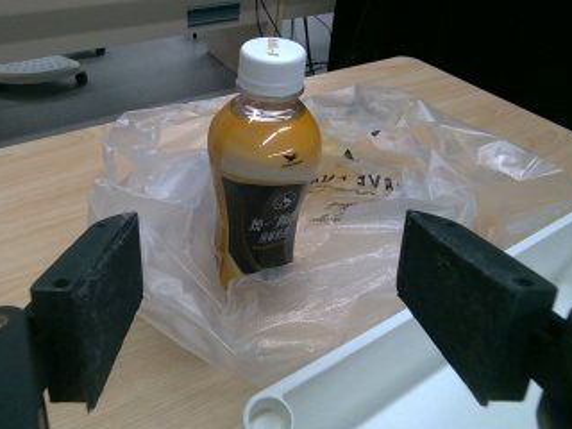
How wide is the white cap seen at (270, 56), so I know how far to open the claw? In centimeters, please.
The span of the white cap seen at (270, 56) from edge to edge is 2.8 centimeters.

